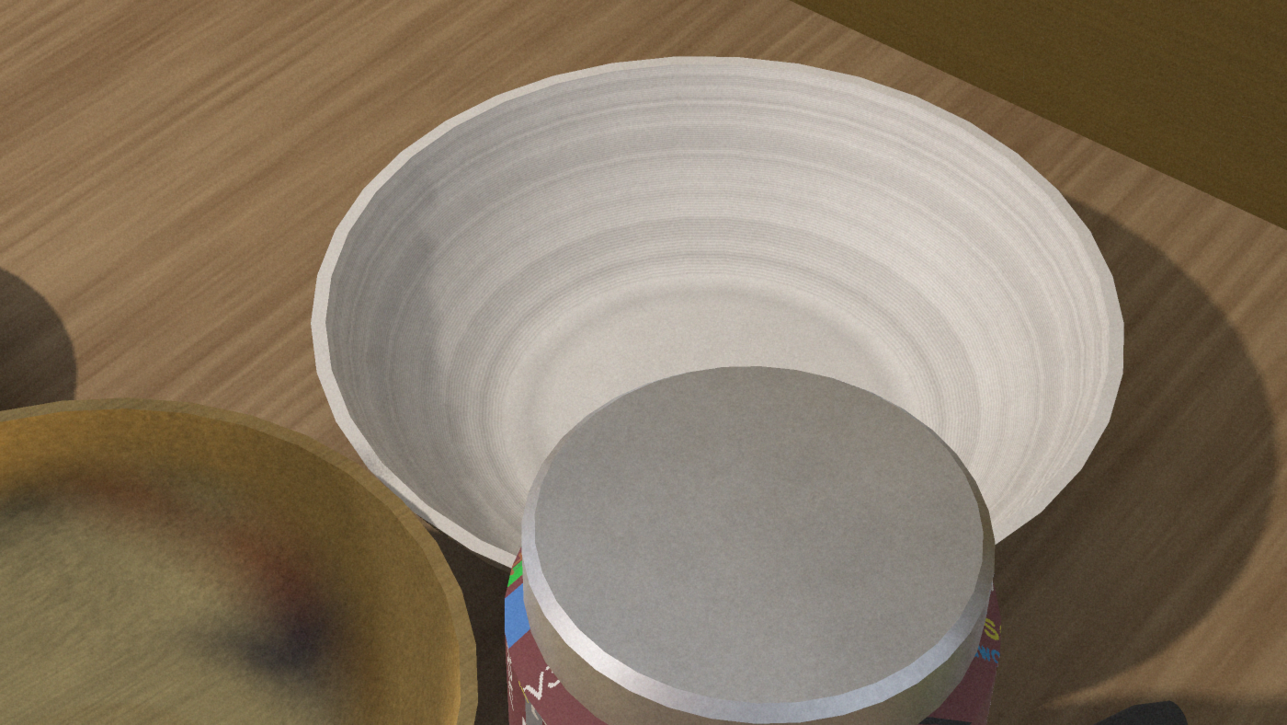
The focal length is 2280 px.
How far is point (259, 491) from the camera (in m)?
0.446
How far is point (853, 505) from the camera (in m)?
0.343
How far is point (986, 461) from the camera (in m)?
0.477
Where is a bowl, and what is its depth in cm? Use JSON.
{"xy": [703, 265], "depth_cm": 53.3}
